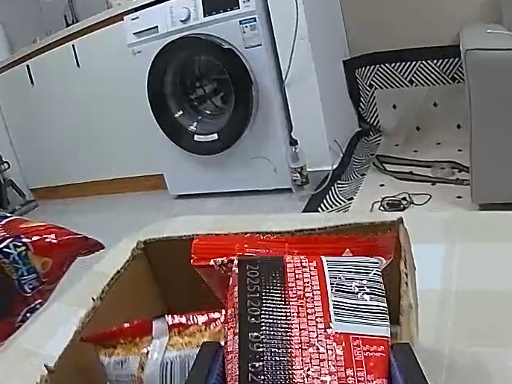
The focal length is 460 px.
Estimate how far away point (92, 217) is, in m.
2.289
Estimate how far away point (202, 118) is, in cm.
200.1
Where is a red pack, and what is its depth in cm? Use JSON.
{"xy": [306, 300], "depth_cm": 12.2}
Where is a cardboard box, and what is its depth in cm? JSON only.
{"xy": [157, 280], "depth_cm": 36.6}
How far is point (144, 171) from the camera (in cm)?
230.3
